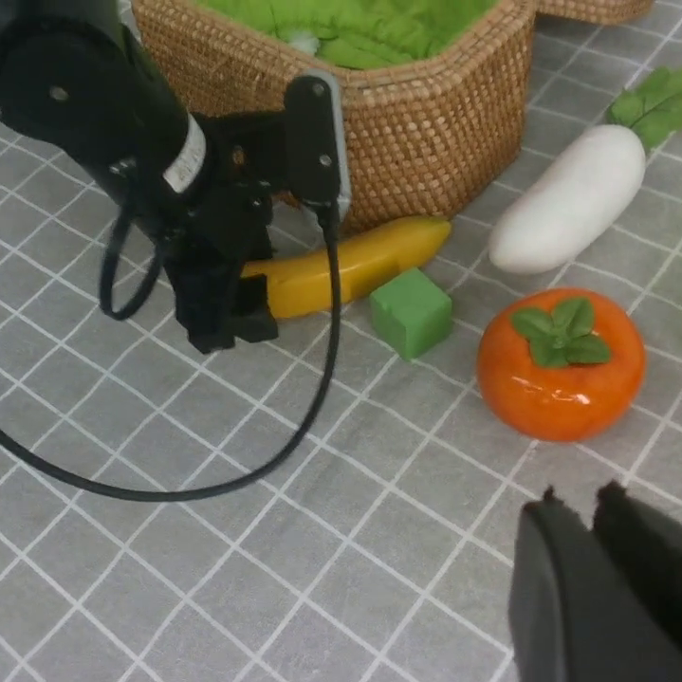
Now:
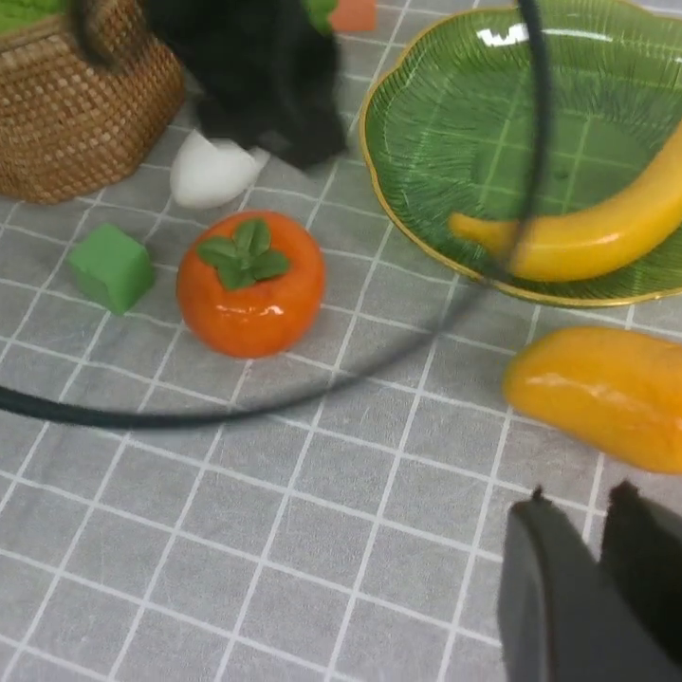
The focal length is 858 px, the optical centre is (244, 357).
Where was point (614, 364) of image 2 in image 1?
out of view
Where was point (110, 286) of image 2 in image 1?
[408, 331]
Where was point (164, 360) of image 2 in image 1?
[444, 417]
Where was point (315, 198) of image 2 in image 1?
[640, 288]
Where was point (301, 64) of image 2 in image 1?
moved
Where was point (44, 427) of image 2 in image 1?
[313, 451]
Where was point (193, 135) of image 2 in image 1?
[526, 198]
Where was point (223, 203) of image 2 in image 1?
[539, 272]
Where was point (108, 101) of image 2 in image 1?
[448, 149]
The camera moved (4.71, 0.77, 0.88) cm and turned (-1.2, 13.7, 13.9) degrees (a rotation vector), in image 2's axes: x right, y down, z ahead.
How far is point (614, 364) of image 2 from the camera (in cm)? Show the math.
In image 1: out of view, so can't triangulate
Estimated depth ~ 41.2 cm
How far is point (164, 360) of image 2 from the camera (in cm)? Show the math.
In image 1: (444, 417)
Lens distortion: small
Without the rotation = (444, 417) rotated by (1.2, -13.7, -13.9) degrees = (243, 374)
Parallax in x = 243 - 164 = 79 px
Pixels from centre = 243 - 244 = -1 px
Depth = (focal length * move right - pixels from centre * move ahead) / parallax = (858 * 4.71 - (-1) * 0.88) / 79 = (4041.18 - (-0.88)) / 79 = 4042.06 / 79 = 51.2 cm
